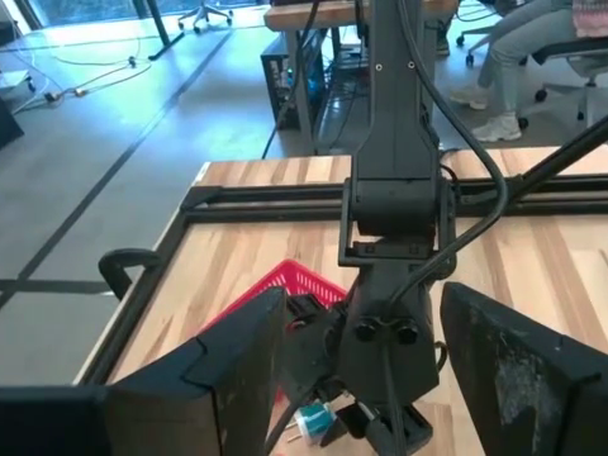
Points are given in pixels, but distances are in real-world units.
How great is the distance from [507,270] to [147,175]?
249.0 centimetres

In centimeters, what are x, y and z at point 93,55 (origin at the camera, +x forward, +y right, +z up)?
(459.4, -227.9, 187.7)

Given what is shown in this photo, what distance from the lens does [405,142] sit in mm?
291

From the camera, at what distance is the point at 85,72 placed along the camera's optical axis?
4.200 m

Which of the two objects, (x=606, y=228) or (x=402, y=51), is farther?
(x=606, y=228)

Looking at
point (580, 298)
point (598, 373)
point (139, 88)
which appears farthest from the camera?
point (139, 88)

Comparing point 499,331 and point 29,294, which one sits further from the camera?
point 29,294

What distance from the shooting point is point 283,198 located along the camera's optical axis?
711 millimetres

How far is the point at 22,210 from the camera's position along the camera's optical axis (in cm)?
258.0

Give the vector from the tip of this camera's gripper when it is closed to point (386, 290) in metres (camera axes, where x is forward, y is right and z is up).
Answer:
(0.144, 0.035, -0.019)

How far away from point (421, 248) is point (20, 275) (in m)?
2.380

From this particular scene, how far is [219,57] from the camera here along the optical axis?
13.477 ft

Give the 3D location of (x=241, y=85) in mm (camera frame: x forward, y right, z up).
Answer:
(3483, -518, 1193)

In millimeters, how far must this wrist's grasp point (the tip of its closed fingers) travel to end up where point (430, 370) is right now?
162

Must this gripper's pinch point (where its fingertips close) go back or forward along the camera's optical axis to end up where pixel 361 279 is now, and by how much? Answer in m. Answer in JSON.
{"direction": "forward", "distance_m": 0.174}

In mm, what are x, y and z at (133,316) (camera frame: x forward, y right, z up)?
(573, -231, -120)

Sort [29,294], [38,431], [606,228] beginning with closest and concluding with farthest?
1. [38,431]
2. [606,228]
3. [29,294]

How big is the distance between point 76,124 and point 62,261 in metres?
1.729

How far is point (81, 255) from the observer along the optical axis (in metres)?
2.167

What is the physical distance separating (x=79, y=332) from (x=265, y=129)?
168.3cm

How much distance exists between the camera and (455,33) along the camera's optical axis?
10.948 feet

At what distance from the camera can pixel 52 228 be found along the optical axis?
238.7 cm

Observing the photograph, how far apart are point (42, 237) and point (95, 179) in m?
0.541

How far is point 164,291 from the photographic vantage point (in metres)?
0.612

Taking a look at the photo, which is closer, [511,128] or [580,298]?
[580,298]

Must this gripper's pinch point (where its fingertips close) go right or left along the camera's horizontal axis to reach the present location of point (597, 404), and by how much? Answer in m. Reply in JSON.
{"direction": "right", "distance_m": 0.021}

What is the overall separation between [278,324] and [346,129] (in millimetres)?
2448
